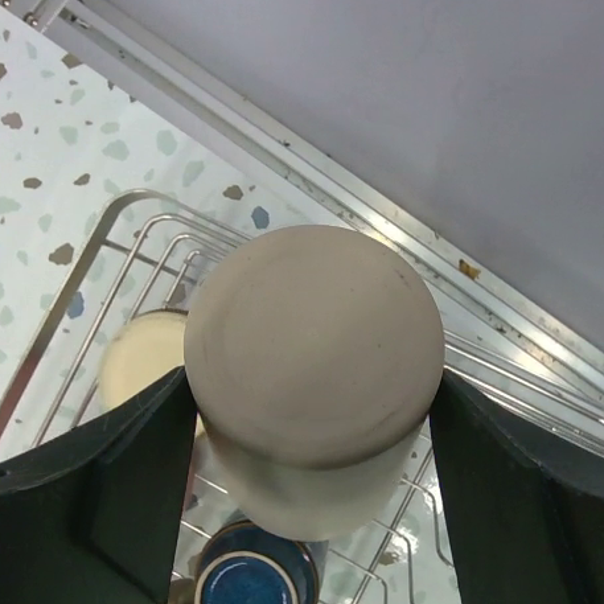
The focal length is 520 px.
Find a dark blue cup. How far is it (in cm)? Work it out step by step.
Position in the image: (249, 592)
Edge pixels: (196, 573), (317, 573)
Span in the image = 317 − 196 = 121 px
Physical span ≈ 5.8 cm
Distance = focal length × physical span / span in the image = 520 × 5.8 / 121 = 24.9 cm
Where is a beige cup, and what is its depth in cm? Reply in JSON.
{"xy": [311, 340], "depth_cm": 11.7}
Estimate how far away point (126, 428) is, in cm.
9.9
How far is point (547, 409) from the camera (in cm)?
33.9
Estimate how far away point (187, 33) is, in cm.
36.7
